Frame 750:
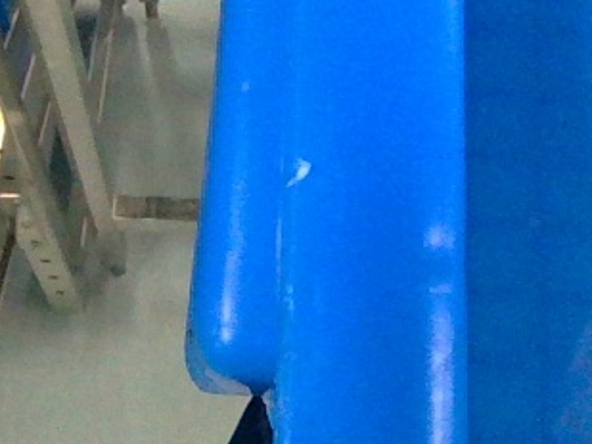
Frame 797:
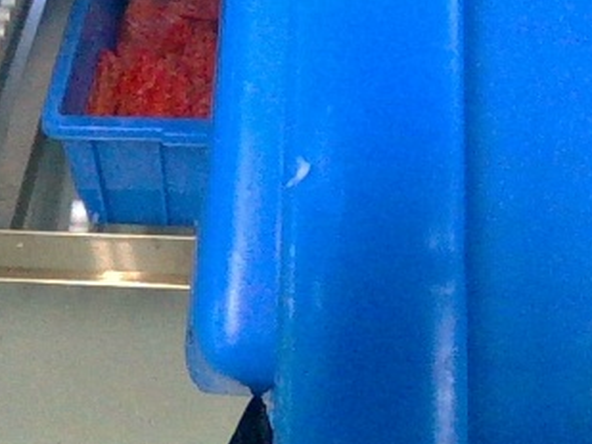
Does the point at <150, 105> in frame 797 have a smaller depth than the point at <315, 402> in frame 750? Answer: No
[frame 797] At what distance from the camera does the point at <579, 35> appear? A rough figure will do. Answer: About 24 cm
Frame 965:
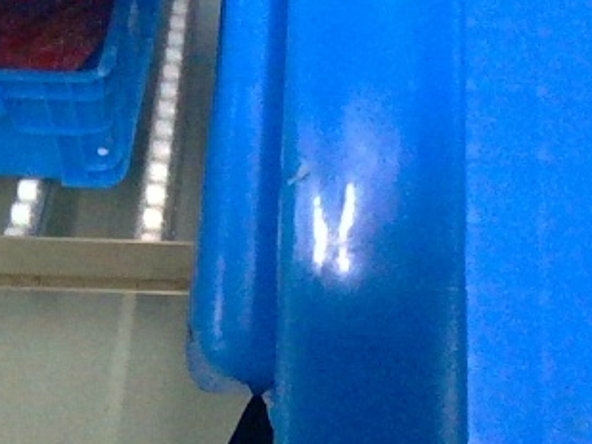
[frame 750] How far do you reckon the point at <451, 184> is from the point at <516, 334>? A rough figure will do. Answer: About 17 cm
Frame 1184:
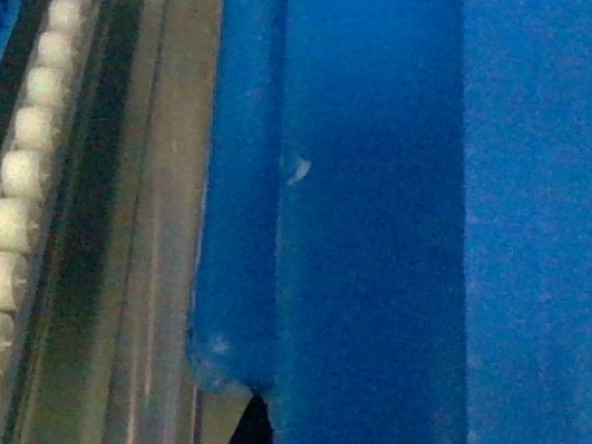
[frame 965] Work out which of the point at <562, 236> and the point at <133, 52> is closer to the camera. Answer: The point at <562, 236>
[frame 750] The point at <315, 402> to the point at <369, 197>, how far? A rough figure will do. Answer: About 2 cm
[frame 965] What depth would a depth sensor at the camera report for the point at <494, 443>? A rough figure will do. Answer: About 21 cm
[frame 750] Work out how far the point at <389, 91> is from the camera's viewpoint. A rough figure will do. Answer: About 7 cm
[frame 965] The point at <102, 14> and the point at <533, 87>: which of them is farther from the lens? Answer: The point at <102, 14>
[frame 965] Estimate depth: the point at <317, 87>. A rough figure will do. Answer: About 7 cm
